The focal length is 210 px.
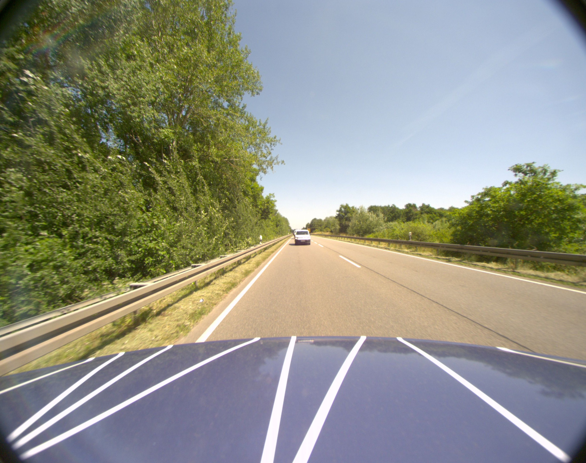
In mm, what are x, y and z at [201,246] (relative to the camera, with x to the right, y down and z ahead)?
(-4505, 605, 9980)

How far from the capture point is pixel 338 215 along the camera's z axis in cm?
5267

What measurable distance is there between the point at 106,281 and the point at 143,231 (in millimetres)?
1774

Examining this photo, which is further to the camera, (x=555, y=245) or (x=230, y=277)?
(x=555, y=245)

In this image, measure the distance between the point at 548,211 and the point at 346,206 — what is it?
43.7 metres

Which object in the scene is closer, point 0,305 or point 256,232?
point 0,305

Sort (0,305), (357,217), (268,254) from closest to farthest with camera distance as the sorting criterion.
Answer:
(0,305), (268,254), (357,217)

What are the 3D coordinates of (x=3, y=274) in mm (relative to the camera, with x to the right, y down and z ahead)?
(-4626, 652, 3277)

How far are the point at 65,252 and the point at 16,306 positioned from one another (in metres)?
1.18

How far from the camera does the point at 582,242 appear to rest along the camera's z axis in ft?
31.9

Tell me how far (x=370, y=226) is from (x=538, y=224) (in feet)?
102

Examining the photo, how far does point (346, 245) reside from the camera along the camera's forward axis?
2292 centimetres

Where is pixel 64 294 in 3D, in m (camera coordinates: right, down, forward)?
(-4.80, 1.26, 4.30)

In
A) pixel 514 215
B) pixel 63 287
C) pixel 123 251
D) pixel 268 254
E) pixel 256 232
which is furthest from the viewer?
pixel 256 232

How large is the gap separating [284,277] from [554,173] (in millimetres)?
11072

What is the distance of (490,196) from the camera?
1038 centimetres

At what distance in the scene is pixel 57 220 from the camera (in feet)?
19.0

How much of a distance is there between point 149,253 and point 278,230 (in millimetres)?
52139

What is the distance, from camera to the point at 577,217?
7.49m

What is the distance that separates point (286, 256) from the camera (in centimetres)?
1411

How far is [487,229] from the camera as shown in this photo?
11.7 meters

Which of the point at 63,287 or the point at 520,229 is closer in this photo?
the point at 63,287

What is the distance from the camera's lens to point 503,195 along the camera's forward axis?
10.6 m
